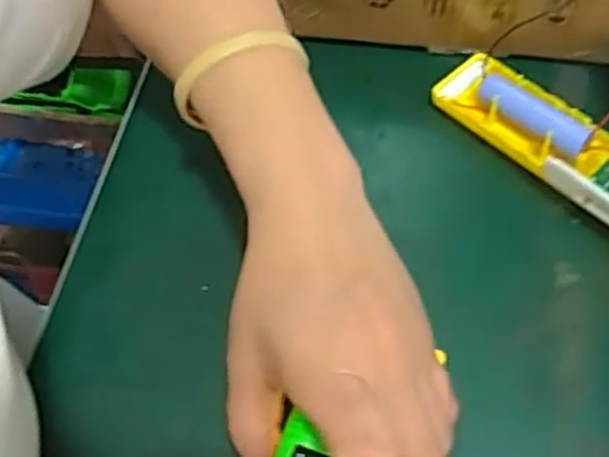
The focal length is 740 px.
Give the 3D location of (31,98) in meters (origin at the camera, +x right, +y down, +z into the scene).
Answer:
(-0.216, -0.107, 0.616)

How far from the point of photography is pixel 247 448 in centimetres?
30.1

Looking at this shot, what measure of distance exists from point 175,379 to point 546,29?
0.269 meters

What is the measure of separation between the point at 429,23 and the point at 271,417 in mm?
235

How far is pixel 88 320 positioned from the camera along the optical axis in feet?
1.250

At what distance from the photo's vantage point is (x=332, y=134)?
31.8 centimetres

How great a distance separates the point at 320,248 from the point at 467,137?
157 mm

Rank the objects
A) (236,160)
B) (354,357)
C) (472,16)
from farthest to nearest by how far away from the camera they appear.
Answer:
1. (472,16)
2. (236,160)
3. (354,357)

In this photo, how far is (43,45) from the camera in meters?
0.321

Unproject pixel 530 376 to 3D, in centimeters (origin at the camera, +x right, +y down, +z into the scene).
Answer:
(10.5, 6.7, 34.1)

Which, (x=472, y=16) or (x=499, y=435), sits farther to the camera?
(x=472, y=16)

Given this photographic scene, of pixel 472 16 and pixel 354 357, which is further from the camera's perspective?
pixel 472 16

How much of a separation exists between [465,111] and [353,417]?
0.675 feet

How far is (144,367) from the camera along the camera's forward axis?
0.366m

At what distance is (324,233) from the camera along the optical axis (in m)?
0.287

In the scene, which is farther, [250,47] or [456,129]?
[456,129]

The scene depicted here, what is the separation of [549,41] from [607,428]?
21.4 cm

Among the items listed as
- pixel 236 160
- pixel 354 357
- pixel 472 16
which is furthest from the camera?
pixel 472 16

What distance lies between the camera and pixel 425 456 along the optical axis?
0.263m

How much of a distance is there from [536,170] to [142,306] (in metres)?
0.208

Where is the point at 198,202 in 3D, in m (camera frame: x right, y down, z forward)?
(-0.054, -0.015, 0.398)

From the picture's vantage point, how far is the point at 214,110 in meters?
0.319

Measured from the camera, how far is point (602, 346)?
342mm
